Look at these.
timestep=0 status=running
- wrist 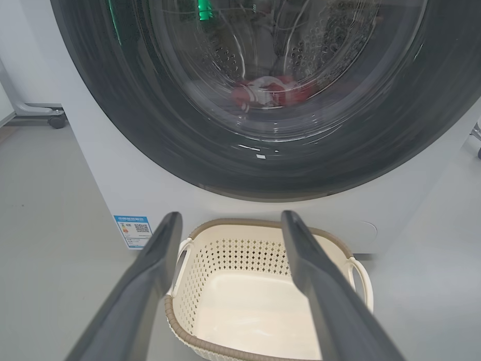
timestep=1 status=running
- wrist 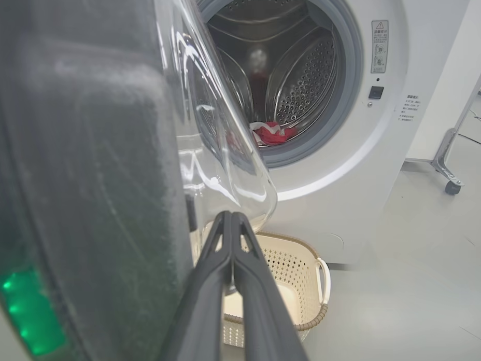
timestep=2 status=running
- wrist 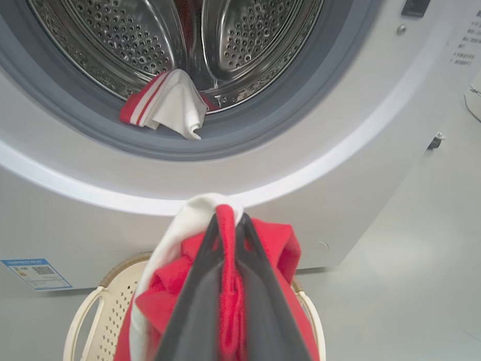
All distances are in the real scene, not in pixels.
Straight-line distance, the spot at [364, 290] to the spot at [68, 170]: 63 centimetres.
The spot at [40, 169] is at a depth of 27 centimetres.
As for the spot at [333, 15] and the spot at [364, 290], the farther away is the spot at [364, 290].
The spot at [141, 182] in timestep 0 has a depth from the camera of 45 centimetres.
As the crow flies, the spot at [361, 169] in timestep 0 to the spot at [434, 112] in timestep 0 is 11 centimetres.
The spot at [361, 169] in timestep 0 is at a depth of 37 centimetres.
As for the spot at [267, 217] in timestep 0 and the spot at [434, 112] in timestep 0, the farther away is the spot at [267, 217] in timestep 0.
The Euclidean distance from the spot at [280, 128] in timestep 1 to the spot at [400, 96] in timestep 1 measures 24 centimetres.
